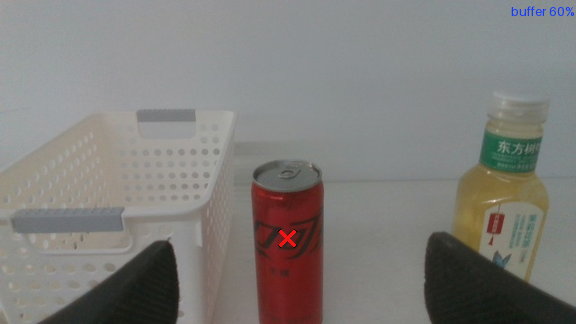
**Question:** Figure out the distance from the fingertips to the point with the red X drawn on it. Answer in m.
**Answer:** approximately 0.174 m

